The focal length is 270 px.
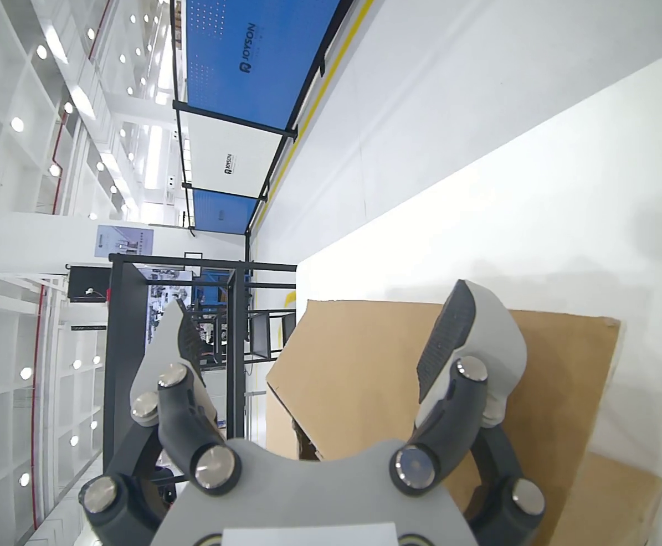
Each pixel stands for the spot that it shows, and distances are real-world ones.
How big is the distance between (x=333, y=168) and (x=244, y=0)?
49.73 inches

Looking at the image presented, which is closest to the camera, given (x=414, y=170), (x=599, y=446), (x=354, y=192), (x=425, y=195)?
(x=599, y=446)

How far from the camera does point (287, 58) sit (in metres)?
2.105

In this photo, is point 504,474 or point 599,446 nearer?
point 504,474

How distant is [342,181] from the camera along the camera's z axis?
75.27 inches

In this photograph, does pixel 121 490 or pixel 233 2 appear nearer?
pixel 121 490

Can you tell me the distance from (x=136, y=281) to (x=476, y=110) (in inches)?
52.58

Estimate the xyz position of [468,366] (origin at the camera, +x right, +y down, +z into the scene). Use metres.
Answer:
(0.038, 0.026, 0.074)

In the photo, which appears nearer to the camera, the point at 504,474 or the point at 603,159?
the point at 504,474

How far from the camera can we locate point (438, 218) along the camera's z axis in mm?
301

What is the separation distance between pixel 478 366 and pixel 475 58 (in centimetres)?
132.9

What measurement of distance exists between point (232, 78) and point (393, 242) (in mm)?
2622

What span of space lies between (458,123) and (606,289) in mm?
1115

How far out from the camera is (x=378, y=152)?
153.8cm

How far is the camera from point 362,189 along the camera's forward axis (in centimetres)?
168.8

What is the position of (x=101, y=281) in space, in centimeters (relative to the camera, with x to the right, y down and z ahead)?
(-286.0, 11.3, 321.7)

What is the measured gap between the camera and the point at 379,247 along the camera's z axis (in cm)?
40.6

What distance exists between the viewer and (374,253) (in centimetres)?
41.8

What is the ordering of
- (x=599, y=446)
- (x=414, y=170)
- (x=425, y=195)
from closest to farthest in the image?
(x=599, y=446) → (x=425, y=195) → (x=414, y=170)

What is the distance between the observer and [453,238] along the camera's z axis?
28.2 cm

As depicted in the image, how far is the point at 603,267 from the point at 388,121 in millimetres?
1545

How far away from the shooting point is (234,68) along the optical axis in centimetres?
212.8

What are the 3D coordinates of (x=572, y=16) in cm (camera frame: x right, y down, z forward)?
(69.1, -73.2, 65.7)
